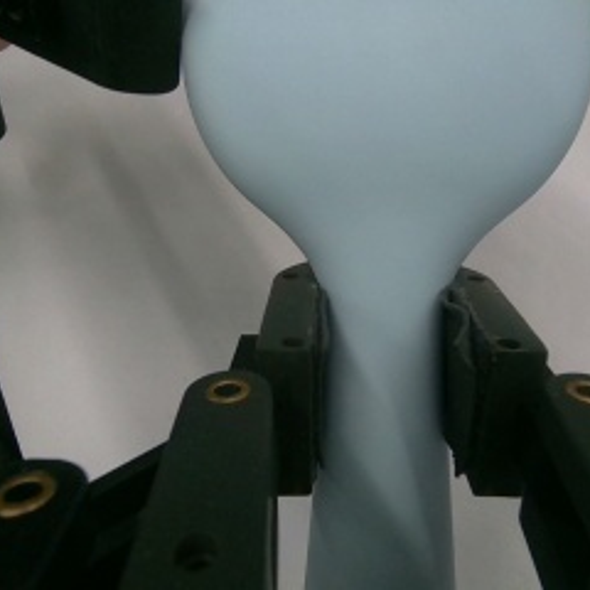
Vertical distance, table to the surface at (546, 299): 0.000 m
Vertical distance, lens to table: 0.165 m
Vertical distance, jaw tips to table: 0.067 m
